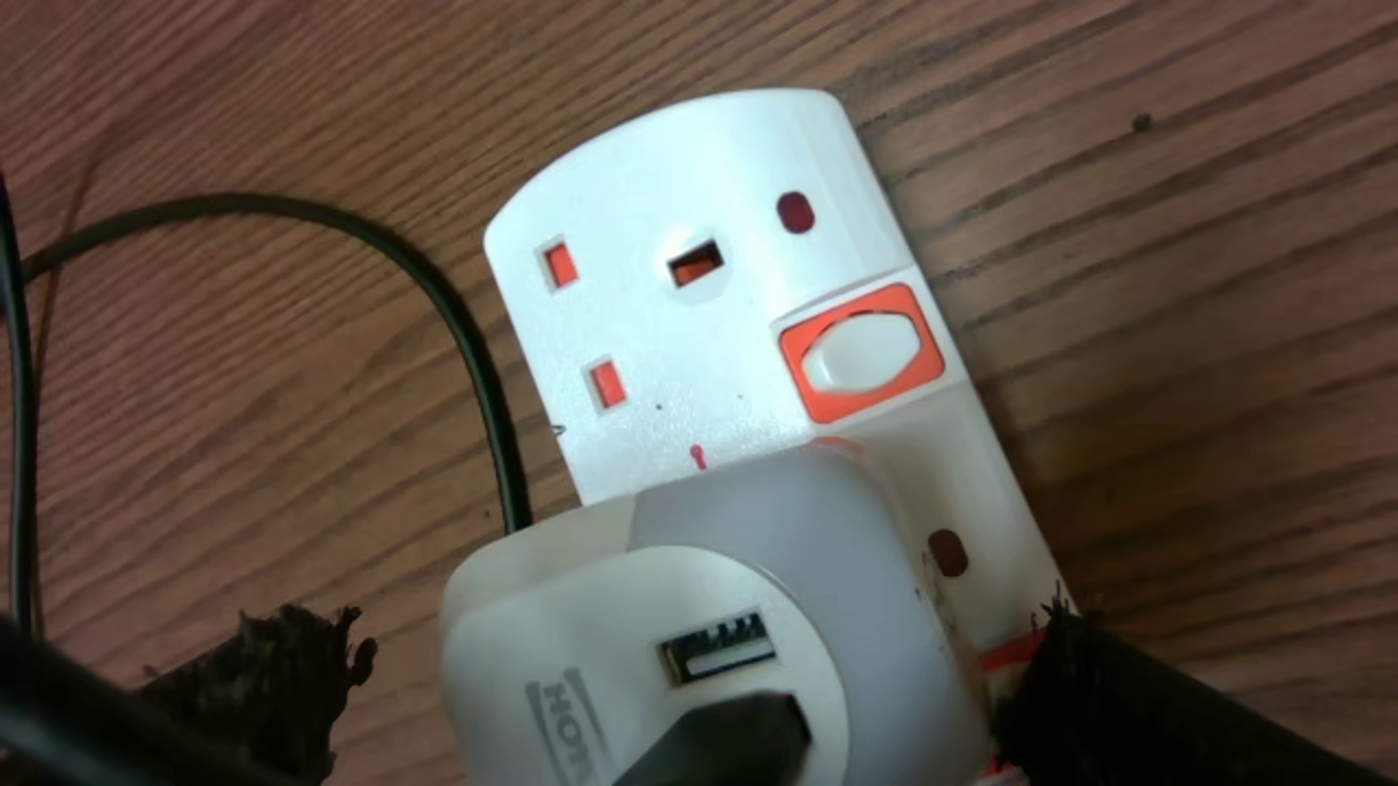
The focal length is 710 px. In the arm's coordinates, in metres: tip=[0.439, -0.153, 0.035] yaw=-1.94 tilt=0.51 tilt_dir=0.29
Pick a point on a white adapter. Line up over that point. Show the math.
White adapter: pixel (700, 612)
Going straight down, the gripper lands at: (690, 649)
Error right in the image ≈ 0.007 m
Error up in the image ≈ 0.010 m
Image right, in the arm's axes = (cos(yaw), sin(yaw)) = (cos(-1.94), sin(-1.94)) = (-0.361, -0.933)
Image up, in the arm's axes = (-sin(yaw), cos(yaw)) = (0.933, -0.361)
Move = error right × image right + error up × image up = 0.007 × (-0.361, -0.933) + 0.010 × (0.933, -0.361) = (0.007, -0.010) m
New position = tip + move = (0.439, -0.153) + (0.007, -0.010) = (0.446, -0.163) m
Length of the move = √(0.007² + (-0.010)²) = 0.012 m
Lined up before the move (within 0.02 m)? 0.012 < 0.02, so yes
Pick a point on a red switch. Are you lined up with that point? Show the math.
Red switch: pixel (857, 361)
Going straight down, the gripper lands at: (690, 649)
Error right in the image ≈ 0.019 m
Error up in the image ≈ 0.039 m
Image right, in the arm's axes = (cos(yaw), sin(yaw)) = (cos(-1.94), sin(-1.94)) = (-0.361, -0.933)
Image up, in the arm's axes = (-sin(yaw), cos(yaw)) = (0.933, -0.361)
Move = error right × image right + error up × image up = 0.019 × (-0.361, -0.933) + 0.039 × (0.933, -0.361) = (0.030, -0.032) m
New position = tip + move = (0.439, -0.153) + (0.030, -0.032) = (0.469, -0.185) m
Length of the move = √(0.030² + (-0.032)²) = 0.044 m
Lined up (within 0.02 m)? 0.044 ≥ 0.02, so no
